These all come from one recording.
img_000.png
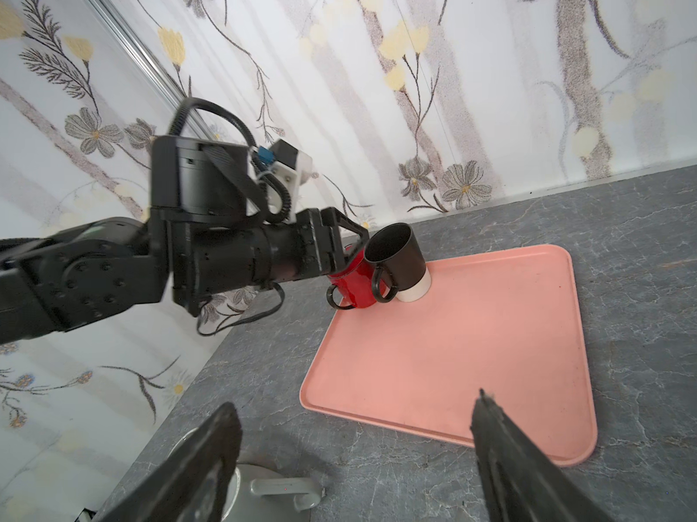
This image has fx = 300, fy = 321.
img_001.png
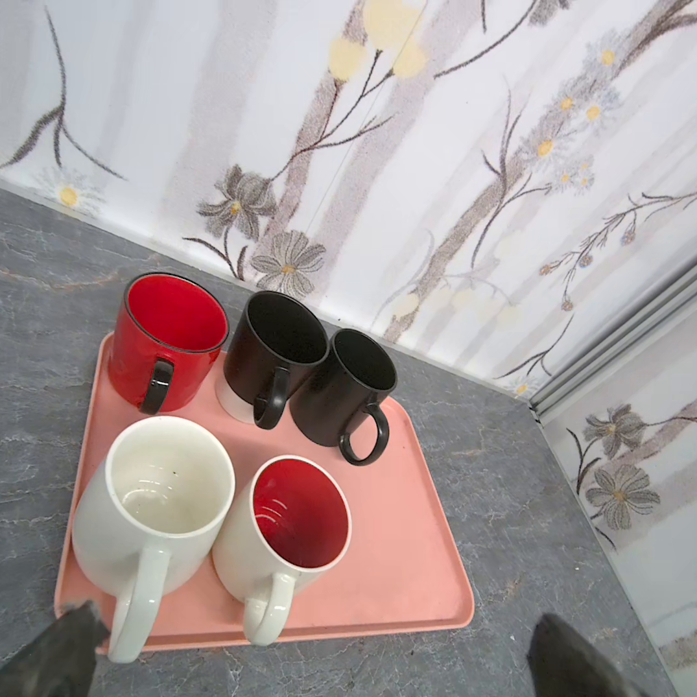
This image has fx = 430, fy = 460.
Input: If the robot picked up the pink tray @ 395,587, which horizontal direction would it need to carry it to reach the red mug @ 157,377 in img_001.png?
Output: left
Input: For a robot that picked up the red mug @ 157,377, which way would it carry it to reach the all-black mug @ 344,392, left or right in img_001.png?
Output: right
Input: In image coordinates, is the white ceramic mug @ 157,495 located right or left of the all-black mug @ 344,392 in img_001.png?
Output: left
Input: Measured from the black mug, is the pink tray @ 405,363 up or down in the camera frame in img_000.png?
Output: down
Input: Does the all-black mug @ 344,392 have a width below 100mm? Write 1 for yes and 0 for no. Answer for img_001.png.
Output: 1
